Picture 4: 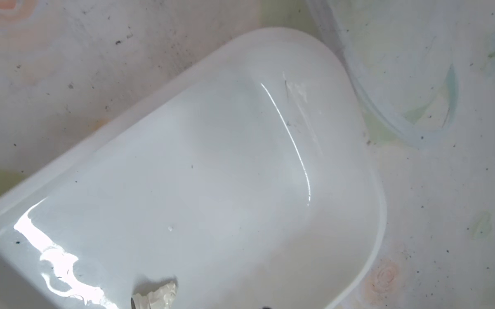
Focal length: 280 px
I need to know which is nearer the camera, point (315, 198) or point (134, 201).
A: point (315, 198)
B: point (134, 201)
B
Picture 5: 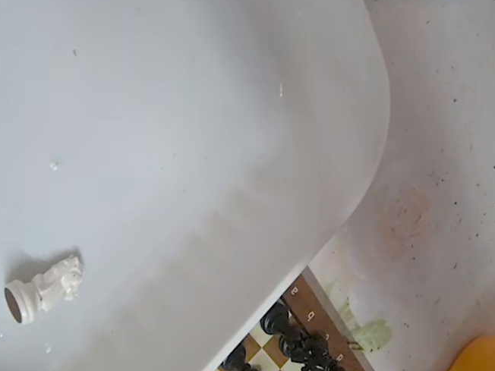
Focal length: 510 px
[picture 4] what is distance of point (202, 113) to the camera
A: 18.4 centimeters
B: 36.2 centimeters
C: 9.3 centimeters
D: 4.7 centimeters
A
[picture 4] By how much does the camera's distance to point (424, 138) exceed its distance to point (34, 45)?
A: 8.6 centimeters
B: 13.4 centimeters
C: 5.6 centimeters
B
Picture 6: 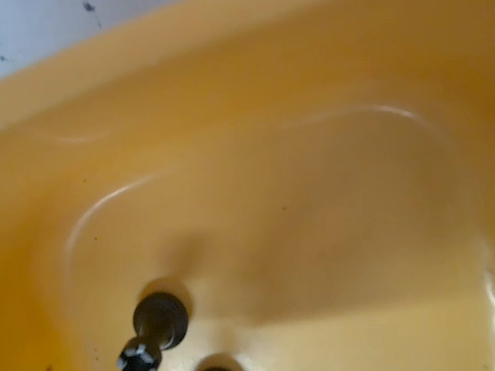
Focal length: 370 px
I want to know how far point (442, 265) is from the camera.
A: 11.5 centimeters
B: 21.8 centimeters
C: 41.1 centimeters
A
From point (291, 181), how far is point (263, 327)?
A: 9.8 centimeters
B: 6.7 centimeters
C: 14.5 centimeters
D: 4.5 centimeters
D
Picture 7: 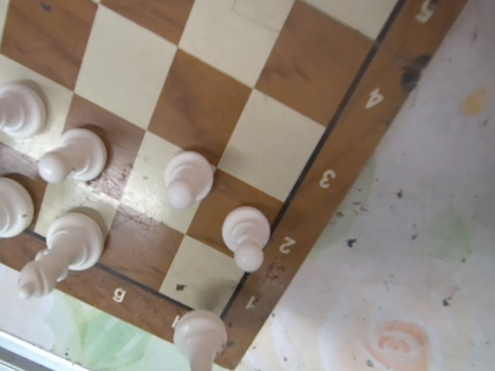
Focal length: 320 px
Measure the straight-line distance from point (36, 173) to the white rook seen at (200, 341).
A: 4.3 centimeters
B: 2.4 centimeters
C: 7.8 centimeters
C
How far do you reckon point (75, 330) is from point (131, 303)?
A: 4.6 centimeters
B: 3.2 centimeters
A
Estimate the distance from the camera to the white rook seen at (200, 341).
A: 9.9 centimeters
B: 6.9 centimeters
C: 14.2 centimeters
A
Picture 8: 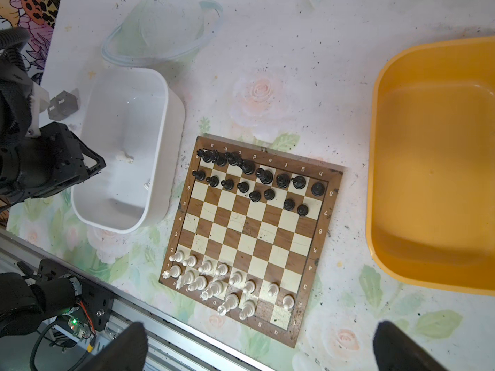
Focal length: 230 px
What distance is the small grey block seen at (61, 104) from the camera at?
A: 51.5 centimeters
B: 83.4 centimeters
A
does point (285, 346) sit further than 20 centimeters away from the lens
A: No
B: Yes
B
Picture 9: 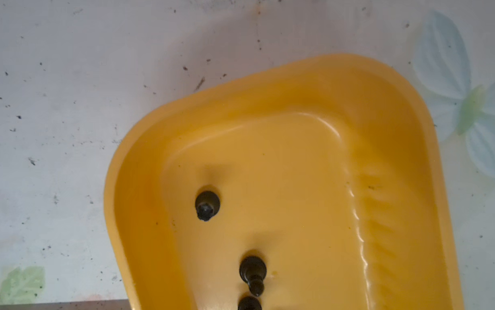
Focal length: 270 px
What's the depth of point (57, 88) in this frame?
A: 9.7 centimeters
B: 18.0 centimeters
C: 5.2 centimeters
B
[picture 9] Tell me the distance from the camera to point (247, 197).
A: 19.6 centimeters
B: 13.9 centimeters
A
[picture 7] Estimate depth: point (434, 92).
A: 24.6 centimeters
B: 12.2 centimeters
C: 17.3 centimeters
B
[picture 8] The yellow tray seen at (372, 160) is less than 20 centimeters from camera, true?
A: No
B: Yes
A
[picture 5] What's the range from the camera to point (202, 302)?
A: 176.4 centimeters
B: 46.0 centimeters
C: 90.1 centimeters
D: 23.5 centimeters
D
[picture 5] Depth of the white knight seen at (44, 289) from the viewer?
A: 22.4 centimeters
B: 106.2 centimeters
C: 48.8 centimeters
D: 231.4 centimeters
A
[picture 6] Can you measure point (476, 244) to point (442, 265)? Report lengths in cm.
1.1 centimeters
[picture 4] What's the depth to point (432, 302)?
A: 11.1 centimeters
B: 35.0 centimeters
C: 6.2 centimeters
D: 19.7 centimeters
B
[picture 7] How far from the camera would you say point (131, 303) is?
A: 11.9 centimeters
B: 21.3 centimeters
A
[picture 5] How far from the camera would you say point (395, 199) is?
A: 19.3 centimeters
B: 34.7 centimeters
B
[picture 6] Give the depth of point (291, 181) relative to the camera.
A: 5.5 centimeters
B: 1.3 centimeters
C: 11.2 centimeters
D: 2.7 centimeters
C
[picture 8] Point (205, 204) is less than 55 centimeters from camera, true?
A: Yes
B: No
A
